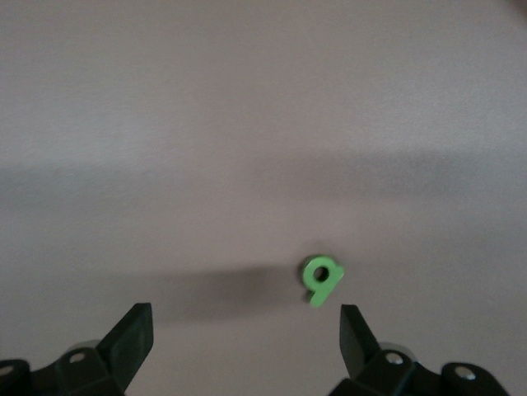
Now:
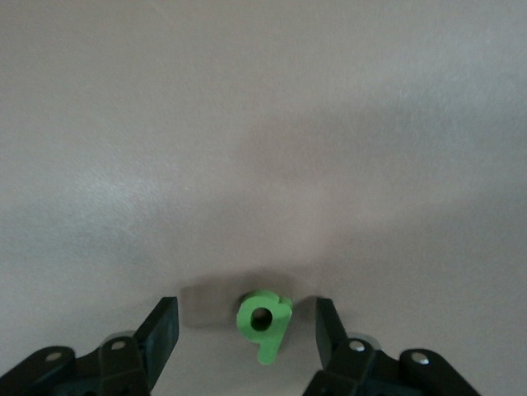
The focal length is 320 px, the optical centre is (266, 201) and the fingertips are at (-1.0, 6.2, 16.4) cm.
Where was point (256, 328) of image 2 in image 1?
[316, 279]
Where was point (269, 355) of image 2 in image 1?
[319, 300]
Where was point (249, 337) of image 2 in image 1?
[308, 285]
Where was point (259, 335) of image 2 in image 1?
[316, 285]
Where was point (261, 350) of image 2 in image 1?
[314, 296]
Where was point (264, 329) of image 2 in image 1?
[321, 281]
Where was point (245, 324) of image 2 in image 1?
[309, 275]
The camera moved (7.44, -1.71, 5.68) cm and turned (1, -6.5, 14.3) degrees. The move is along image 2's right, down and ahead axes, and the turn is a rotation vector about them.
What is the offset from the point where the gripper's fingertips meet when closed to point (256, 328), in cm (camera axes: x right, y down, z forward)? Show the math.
Match in image 1: (316, 279)
Lens distortion: small
Without the rotation = (316, 279) rotated by (-1, 6.5, -14.3) degrees = (373, 267)
Shift in x = 373 - 256 = 117 px
Pixels from centre = 373 - 266 = 107 px
Depth = (focal length * move right - pixels from centre * move ahead) / shift = (320 * 7.44 - 107 * 5.68) / 117 = (2380.8 - 607.76) / 117 = 1773.04 / 117 = 15.2 cm
Right of the camera = (x - centre x) * depth / focal length = (256 - 266) * 15.2 / 320 = -0.5 cm
Down from the camera = (y - centre y) * depth / focal length = (328 - 201) * 15.2 / 320 = 6.0 cm
Offset = (right, down, depth) - fingertips = (-0.5, 6.0, 15.2) - (-1.0, 6.2, 16.4) = (0.5, -0.2, -1.2) cm
Would closing now pinch that exact spot? yes
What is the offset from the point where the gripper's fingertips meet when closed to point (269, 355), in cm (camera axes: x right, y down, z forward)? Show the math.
Match in image 1: (319, 300)
Lens distortion: small
Without the rotation = (319, 300) rotated by (-1, 6.5, -14.3) degrees = (382, 288)
Shift in x = 382 - 269 = 113 px
Pixels from centre = 382 - 266 = 116 px
Depth = (focal length * move right - pixels from centre * move ahead) / shift = (320 * 7.44 - 116 * 5.68) / 113 = (2380.8 - 658.88) / 113 = 1721.92 / 113 = 15.2 cm
Right of the camera = (x - centre x) * depth / focal length = (269 - 266) * 15.2 / 320 = 0.1 cm
Down from the camera = (y - centre y) * depth / focal length = (355 - 201) * 15.2 / 320 = 7.3 cm
Offset = (right, down, depth) - fingertips = (0.1, 7.3, 15.2) - (-1.0, 6.2, 16.4) = (1.1, 1.1, -1.2) cm
Would closing now pinch that exact spot? maybe
